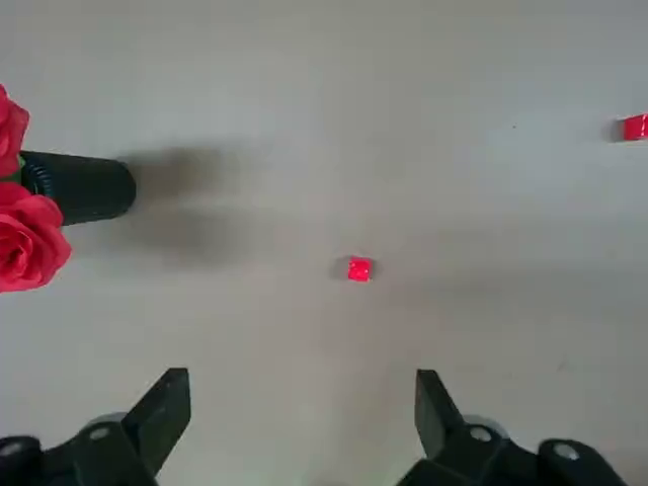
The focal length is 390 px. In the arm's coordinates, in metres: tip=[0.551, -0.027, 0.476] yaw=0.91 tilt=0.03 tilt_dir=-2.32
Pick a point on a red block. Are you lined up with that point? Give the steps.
Red block: pixel (360, 265)
Spot straight below the gripper: (334, 243)
Error right in the picture: about 0.040 m
Error up in the picture: about -0.031 m
Picture right, in the arm's axes = (cos(yaw), sin(yaw)) = (cos(0.91), sin(0.91)) = (0.614, 0.790)
Picture up, in the arm's axes = (-sin(yaw), cos(yaw)) = (-0.790, 0.614)
Move = error right * picture right + error up * picture up = 0.040 * (0.614, 0.790) + (-0.031) * (-0.790, 0.614) = (0.049, 0.013) m
New position = tip + move = (0.551, -0.027) + (0.049, 0.013) = (0.600, -0.014) m
Length of the move = sqrt(0.049^2 + 0.013^2) = 0.051 m
Lined up (within 0.02 m)? 0.051 >= 0.02, so no
